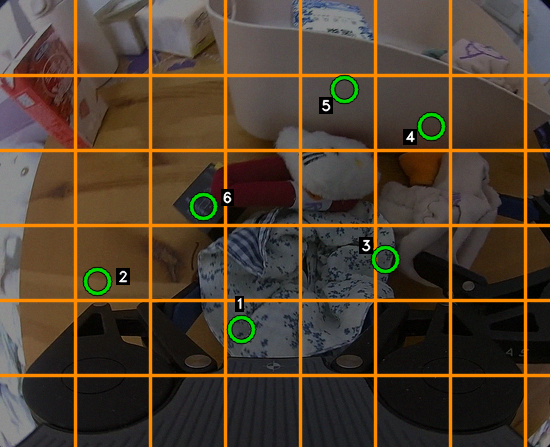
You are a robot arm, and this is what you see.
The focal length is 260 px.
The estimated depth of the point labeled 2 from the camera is 165 millimeters.
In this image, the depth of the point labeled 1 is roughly 134 millimeters.
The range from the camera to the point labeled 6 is 169 millimeters.
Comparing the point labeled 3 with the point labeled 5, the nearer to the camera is the point labeled 5.
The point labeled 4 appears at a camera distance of 143 millimeters.
